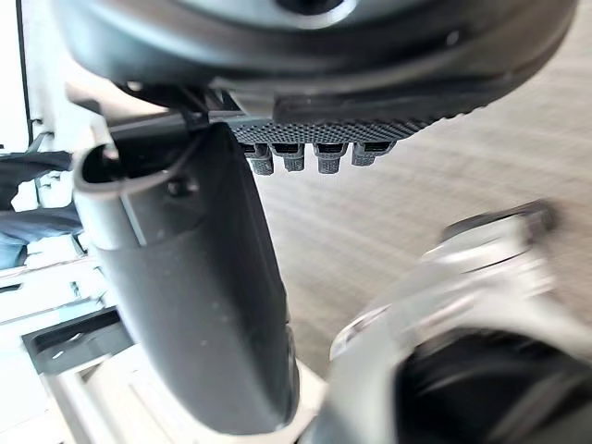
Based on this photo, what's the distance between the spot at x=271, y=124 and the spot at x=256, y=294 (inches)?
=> 1.7 inches or so.
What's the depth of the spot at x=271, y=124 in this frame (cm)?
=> Around 7.5 centimeters.
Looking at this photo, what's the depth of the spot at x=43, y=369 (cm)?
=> 40.0 centimeters, roughly.
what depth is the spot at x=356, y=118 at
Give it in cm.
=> Its depth is about 6.0 centimeters.
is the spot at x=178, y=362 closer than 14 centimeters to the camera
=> yes
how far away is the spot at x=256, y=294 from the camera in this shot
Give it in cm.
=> Looks like 6.6 centimeters.
